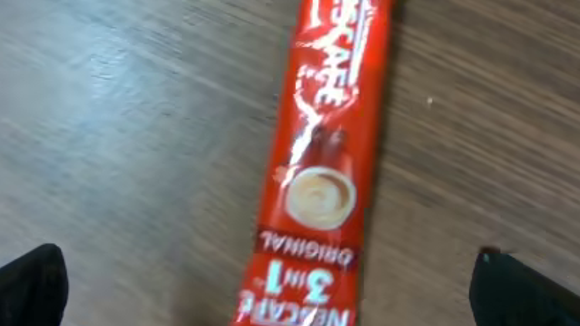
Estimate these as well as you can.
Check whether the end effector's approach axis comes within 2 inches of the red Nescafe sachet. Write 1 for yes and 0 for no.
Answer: 1
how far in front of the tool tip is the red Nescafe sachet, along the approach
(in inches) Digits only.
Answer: 1.8
